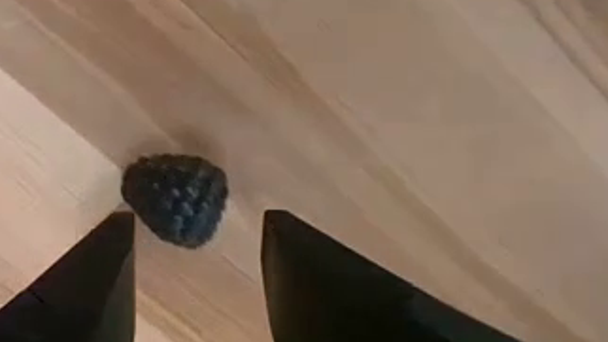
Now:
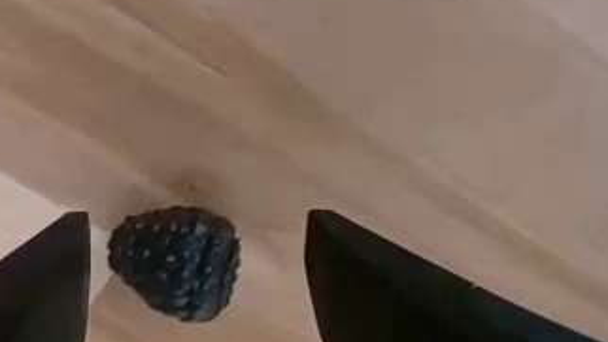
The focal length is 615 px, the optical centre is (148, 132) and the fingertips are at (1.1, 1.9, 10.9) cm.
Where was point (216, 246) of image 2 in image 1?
[212, 188]
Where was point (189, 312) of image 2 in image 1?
[181, 236]
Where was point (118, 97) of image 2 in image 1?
[154, 60]
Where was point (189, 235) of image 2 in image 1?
[192, 177]
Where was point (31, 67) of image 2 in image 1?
[88, 22]
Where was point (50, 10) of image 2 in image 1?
out of view
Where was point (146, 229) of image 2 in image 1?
[155, 167]
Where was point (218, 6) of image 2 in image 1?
[246, 1]
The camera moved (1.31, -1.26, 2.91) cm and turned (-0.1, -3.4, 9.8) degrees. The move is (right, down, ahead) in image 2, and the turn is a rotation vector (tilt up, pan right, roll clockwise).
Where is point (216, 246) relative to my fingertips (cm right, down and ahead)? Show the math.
In image 1: (212, 188)
Lens distortion: small
With the camera's turn undone = (212, 188) rotated by (0.1, 3.4, -9.8) degrees = (258, 172)
Disparity in y = 172 - 246 = -74 px
Pixels from centre = 172 - 132 = 40 px
Depth = (focal length * move down - pixels from centre * move ahead) / disparity = (615 * (-1.26) - 40 * 2.91) / (-74) = (-774.9 - 116.4) / (-74) = -891.3 / (-74) = 12.0 cm
Right of the camera = (x - centre x) * depth / focal length = (216 - 148) * 12.0 / 615 = 1.3 cm
Down from the camera = (y - centre y) * depth / focal length = (246 - 132) * 12.0 / 615 = 2.2 cm
Offset = (right, down, depth) - fingertips = (1.3, 2.2, 12.0) - (1.1, 1.9, 10.9) = (0.2, 0.3, 1.1) cm
Would the fingertips close on that exact spot? maybe
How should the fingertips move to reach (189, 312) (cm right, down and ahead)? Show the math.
In image 1: (181, 236)
Lens distortion: small
With the camera's turn undone = (181, 236) rotated by (0.1, 3.4, -9.8) degrees = (235, 225)
Disparity in y = 225 - 312 = -87 px
Pixels from centre = 225 - 132 = 93 px
Depth = (focal length * move down - pixels from centre * move ahead) / disparity = (615 * (-1.26) - 93 * 2.91) / (-87) = (-774.9 - 270.63) / (-87) = -1045.53 / (-87) = 12.0 cm
Right of the camera = (x - centre x) * depth / focal length = (189 - 148) * 12.0 / 615 = 0.8 cm
Down from the camera = (y - centre y) * depth / focal length = (312 - 132) * 12.0 / 615 = 3.5 cm
Offset = (right, down, depth) - fingertips = (0.8, 3.5, 12.0) - (1.1, 1.9, 10.9) = (-0.3, 1.6, 1.1) cm
Would the fingertips close on that exact spot? no
